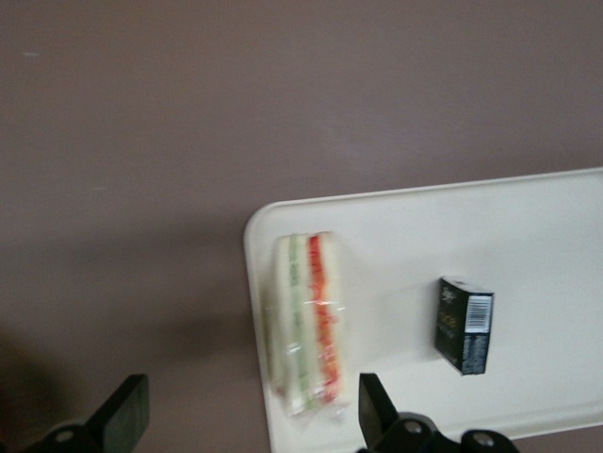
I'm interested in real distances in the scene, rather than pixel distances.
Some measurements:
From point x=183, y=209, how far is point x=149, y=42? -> about 0.143 metres
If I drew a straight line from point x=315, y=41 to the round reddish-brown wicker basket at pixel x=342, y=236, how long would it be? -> no round reddish-brown wicker basket visible
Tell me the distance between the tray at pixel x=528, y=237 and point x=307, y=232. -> about 0.215 metres
